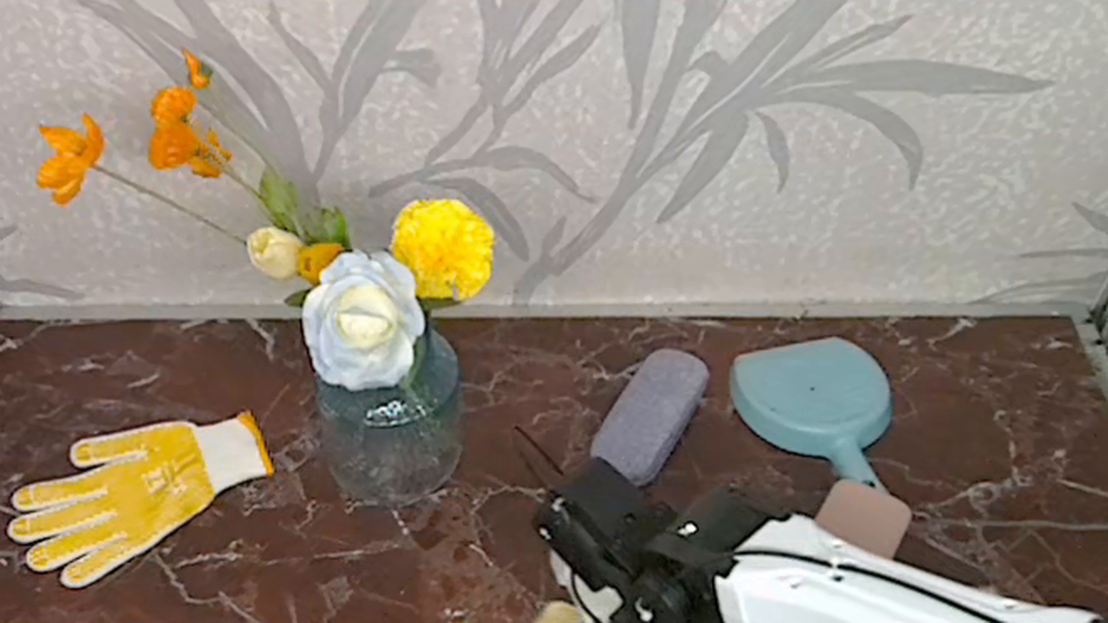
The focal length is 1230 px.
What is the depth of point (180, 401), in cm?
116.7
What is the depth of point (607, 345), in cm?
121.4
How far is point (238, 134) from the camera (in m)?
1.123
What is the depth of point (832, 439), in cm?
112.1
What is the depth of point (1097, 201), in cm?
118.2
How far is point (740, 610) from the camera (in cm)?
63.2
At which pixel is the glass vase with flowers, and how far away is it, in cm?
(389, 382), 78.6 cm
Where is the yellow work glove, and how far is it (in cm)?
(128, 488), 109.5 cm
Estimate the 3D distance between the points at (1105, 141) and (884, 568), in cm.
72.9
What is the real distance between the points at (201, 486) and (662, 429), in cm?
41.2
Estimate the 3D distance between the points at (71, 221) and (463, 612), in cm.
54.4
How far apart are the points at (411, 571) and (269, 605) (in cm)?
12.2
